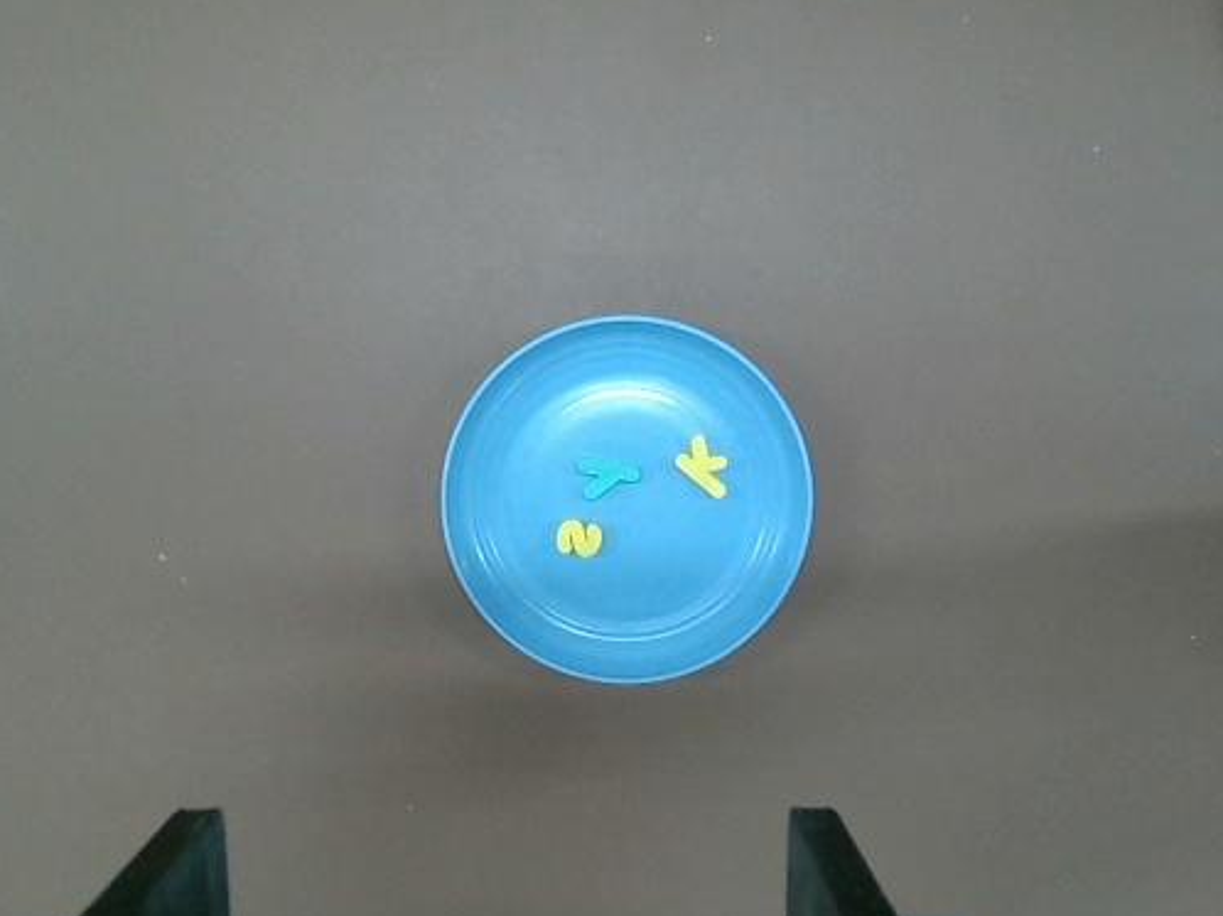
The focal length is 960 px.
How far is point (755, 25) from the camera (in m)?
0.507
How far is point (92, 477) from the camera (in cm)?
53.8
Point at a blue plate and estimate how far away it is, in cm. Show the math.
Location: (625, 472)
Edges: (443, 499), (811, 499)
Size in the image = 811 − 443 = 368 px
Actual size ≈ 19.6 cm
Depth = focal length × actual size / size in the image = 960 × 19.6 / 368 = 51.1 cm
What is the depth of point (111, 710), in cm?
55.1
